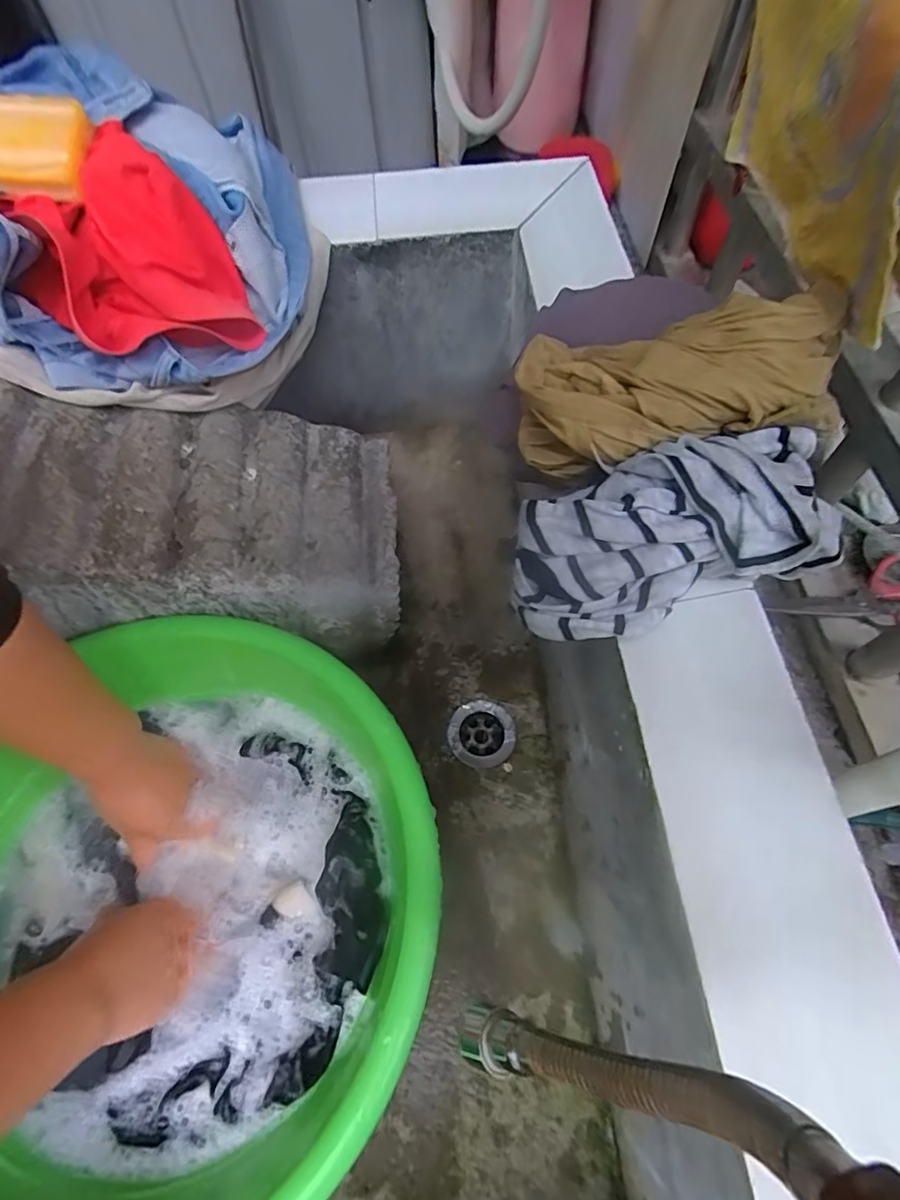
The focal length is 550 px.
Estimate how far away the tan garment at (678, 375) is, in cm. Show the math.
Endpoints: (519, 408), (839, 351)
Real size ~ 17.6 cm
Size in the image = sqrt((839 - 519)**2 + (408 - 351)**2) = 325 px
Distance = focal length * real size / size in the image = 550 * 17.6 / 325 = 29.8 cm
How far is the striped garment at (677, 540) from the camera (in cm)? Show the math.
Endpoints: (513, 586), (814, 480)
Real size ~ 16.6 cm
Size in the image = sqrt((814 - 513)**2 + (586 - 480)**2) = 319 px
Distance = focal length * real size / size in the image = 550 * 16.6 / 319 = 28.6 cm
